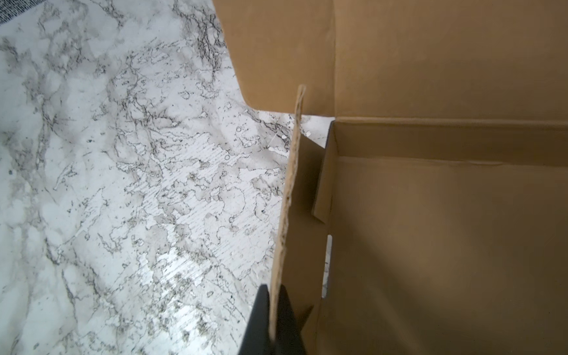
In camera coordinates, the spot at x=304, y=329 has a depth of 12 centimetres.
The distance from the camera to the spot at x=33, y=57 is 31 centimetres.
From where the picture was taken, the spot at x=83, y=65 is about 29 centimetres away.
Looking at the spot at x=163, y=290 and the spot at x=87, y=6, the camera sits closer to the spot at x=163, y=290.
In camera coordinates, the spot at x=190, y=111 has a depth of 24 centimetres.
